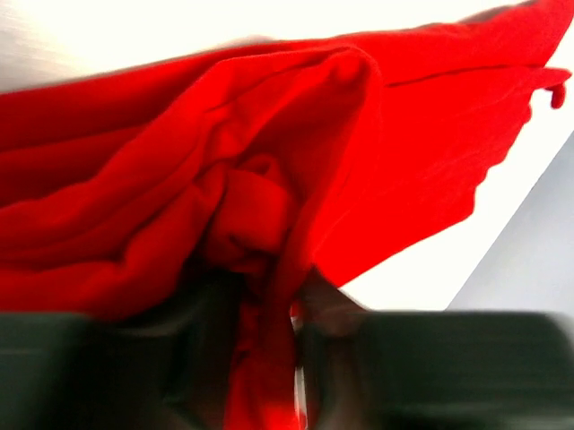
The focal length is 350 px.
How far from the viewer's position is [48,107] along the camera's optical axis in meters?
0.093

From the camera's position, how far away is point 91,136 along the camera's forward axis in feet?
0.330

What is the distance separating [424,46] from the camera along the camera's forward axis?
0.528 ft

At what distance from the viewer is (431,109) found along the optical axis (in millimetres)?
189

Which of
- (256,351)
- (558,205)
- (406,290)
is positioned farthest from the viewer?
(558,205)

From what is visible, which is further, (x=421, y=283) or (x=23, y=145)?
(x=421, y=283)

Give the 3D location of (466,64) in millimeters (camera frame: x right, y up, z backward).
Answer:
(102, 84, -190)

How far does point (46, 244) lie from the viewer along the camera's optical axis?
9.0 centimetres

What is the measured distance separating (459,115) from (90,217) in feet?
0.677

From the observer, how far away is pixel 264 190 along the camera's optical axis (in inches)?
4.45

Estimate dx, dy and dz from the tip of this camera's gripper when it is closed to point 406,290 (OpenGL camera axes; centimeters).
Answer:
(15.9, -7.1, -27.7)

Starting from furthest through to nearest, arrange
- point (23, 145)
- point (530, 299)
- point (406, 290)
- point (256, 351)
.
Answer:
point (530, 299) → point (406, 290) → point (256, 351) → point (23, 145)

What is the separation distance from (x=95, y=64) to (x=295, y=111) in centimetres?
6.2

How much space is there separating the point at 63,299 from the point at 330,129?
95mm

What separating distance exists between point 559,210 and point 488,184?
0.978 ft

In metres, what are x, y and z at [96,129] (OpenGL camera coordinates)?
(-0.054, 0.026, -0.102)

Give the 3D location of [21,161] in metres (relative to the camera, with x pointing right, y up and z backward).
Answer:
(-0.070, 0.015, -0.094)

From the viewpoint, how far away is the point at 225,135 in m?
0.112

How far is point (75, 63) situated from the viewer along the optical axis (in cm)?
9.4

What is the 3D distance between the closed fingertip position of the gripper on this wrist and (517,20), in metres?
0.197

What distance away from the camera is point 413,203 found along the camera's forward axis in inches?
10.46

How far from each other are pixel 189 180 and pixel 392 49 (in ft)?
0.353

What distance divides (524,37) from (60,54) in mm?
242

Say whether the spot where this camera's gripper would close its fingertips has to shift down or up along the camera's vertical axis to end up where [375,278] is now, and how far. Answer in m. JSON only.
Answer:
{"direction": "down", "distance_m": 0.040}

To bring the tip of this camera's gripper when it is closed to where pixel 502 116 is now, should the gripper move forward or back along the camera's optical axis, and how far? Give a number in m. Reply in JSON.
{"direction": "forward", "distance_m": 0.107}

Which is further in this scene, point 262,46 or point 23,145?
point 262,46

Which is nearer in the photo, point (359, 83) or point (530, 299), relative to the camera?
point (359, 83)
